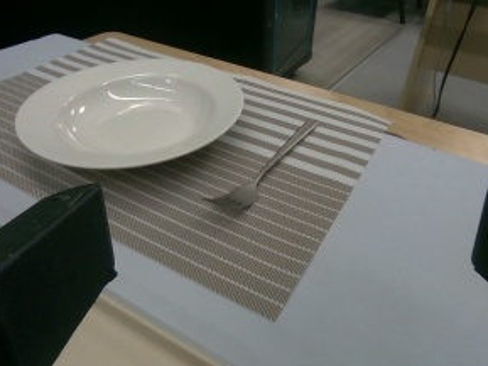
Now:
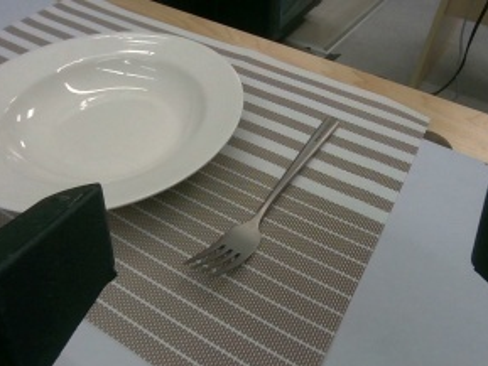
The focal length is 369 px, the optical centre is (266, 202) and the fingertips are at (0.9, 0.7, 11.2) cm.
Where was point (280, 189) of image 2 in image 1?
[271, 165]
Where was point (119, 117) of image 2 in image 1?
[147, 116]
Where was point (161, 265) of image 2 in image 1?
[179, 211]
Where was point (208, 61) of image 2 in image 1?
[216, 77]
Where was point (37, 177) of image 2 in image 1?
[84, 151]
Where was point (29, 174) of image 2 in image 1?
[78, 149]
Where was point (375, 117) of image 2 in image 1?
[347, 119]
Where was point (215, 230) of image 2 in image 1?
[220, 189]
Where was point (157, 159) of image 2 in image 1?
[176, 143]
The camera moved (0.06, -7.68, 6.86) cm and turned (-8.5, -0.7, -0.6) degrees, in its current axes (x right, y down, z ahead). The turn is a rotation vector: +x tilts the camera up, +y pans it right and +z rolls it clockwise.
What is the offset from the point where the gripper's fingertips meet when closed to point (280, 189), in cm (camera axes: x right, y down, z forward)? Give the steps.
Match in image 1: (271, 165)
Lens distortion: small
Corrected for the turn = (271, 165) rotated by (8.5, 0.7, 0.6) degrees = (276, 109)
Parallax in y = 109 - 189 = -80 px
Pixels from centre = 109 - 202 = -93 px
Depth = (focal length * move down - pixels from centre * move ahead) / parallax = (369 * (-7.68) - (-93) * 6.86) / (-80) = (-2833.92 - (-637.98)) / (-80) = -2195.94 / (-80) = 27.4 cm
Right of the camera = (x - centre x) * depth / focal length = (280 - 266) * 27.4 / 369 = 1.0 cm
Down from the camera = (y - centre y) * depth / focal length = (189 - 202) * 27.4 / 369 = -1.0 cm
From the fingertips = (right, down, depth) - fingertips = (1.0, -1.0, 27.4) - (0.9, 0.7, 11.2) = (0.1, -1.7, 16.2) cm
Is that point where the fingertips would close? no
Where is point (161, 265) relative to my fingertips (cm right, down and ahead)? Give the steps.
Match in image 1: (179, 211)
Lens distortion: small
Corrected for the turn = (179, 211) rotated by (8.5, 0.7, 0.6) degrees = (183, 155)
Parallax in y = 155 - 265 = -110 px
Pixels from centre = 155 - 202 = -47 px
Depth = (focal length * move down - pixels from centre * move ahead) / parallax = (369 * (-7.68) - (-47) * 6.86) / (-110) = (-2833.92 - (-322.42)) / (-110) = -2511.5 / (-110) = 22.8 cm
Right of the camera = (x - centre x) * depth / focal length = (161 - 266) * 22.8 / 369 = -6.5 cm
Down from the camera = (y - centre y) * depth / focal length = (265 - 202) * 22.8 / 369 = 3.9 cm
From the fingertips = (right, down, depth) - fingertips = (-6.5, 3.9, 22.8) - (0.9, 0.7, 11.2) = (-7.4, 3.2, 11.6) cm
Is that point where the fingertips would close? no
